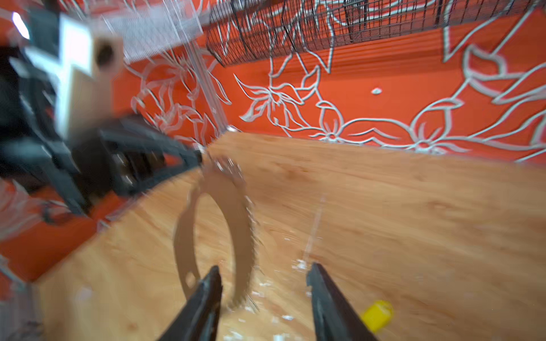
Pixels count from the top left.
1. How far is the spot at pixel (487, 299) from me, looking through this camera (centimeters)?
~25 centimeters
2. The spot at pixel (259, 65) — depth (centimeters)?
~63 centimeters
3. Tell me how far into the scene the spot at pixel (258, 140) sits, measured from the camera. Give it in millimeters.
~735 millimeters
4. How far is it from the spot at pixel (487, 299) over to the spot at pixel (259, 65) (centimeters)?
~68 centimeters
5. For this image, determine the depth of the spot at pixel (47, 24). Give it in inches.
~5 inches
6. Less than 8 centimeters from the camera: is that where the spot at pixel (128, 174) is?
no
